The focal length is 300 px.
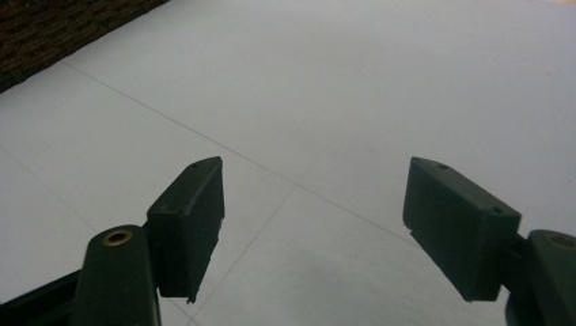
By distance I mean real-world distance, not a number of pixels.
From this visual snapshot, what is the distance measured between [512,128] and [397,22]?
6.03 inches

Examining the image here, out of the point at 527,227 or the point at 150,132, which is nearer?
the point at 527,227

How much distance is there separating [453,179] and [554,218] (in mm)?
121

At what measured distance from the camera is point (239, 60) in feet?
0.89

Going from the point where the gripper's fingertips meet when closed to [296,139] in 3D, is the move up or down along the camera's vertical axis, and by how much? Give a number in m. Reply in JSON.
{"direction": "up", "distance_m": 0.025}

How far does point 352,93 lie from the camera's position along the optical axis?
0.756ft

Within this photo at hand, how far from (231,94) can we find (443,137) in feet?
0.53

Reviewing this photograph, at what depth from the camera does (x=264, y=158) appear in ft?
0.65

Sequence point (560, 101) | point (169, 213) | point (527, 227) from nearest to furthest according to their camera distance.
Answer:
point (169, 213)
point (527, 227)
point (560, 101)

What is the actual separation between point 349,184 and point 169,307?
0.12 metres

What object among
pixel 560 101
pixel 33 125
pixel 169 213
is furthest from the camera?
pixel 33 125

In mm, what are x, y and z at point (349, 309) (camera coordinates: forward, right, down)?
(139, 30, 69)

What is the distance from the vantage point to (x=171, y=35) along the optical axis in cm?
31.1

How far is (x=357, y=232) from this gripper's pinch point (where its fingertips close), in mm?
65

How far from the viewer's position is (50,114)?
251 millimetres

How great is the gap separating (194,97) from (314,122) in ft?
0.34

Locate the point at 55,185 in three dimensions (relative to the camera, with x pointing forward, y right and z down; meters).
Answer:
(0.203, -0.161, 0.015)

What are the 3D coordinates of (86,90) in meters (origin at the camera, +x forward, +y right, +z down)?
(0.267, -0.183, -0.067)

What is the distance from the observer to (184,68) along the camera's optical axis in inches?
10.76

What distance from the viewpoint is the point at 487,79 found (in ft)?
0.74

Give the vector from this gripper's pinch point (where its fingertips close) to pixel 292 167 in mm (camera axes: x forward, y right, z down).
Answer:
(80, -5, -6)

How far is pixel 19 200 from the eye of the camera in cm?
19.8

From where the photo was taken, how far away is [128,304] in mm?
48

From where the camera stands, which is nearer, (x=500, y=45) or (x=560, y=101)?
(x=560, y=101)

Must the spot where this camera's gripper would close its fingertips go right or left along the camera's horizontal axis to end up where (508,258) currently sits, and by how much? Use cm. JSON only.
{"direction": "right", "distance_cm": 4.2}

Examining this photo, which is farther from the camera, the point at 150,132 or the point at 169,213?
the point at 150,132

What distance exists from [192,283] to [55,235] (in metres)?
0.16
